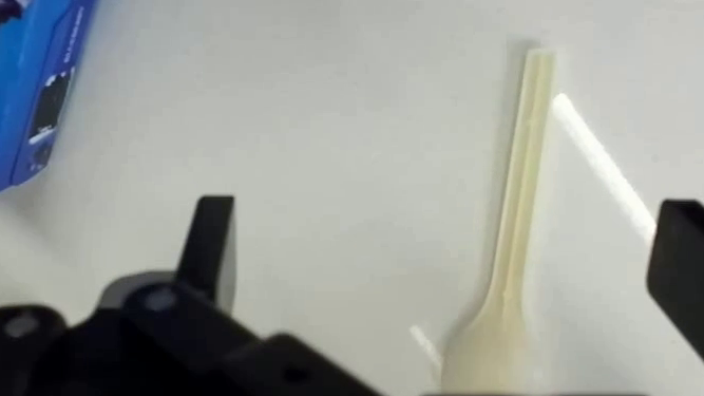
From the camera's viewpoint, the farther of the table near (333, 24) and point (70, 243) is point (70, 243).
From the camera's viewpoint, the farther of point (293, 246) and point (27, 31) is point (293, 246).
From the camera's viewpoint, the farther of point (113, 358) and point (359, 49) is point (359, 49).
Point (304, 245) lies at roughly 30.2 cm from the camera.
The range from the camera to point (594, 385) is 29.7 cm.
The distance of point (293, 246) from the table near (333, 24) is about 8.9 cm.
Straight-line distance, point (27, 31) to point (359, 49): 11.2 cm.
